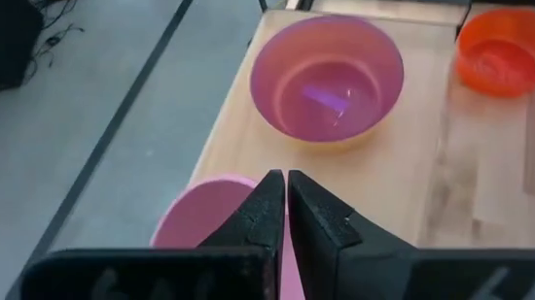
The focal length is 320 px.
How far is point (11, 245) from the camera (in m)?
1.511
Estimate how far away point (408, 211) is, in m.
0.239
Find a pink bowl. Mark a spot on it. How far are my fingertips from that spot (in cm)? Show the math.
Where the fingertips would meet: pixel (285, 183), depth ~ 11.0 cm
Pink bowl: pixel (326, 82), depth ~ 29.4 cm
Ahead = object depth - fingertip depth = 29.4 - 11.0 = 18.4 cm
Right of the fingertips ~ 5.5 cm
Down from the fingertips ~ -6.2 cm
Distance = sqrt(ahead**2 + right**2 + down**2) = sqrt(18.4**2 + 5.5**2 + (-6.2)**2) = 20.2 cm
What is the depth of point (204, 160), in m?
0.299
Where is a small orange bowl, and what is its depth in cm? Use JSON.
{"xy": [512, 38], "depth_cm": 42.6}
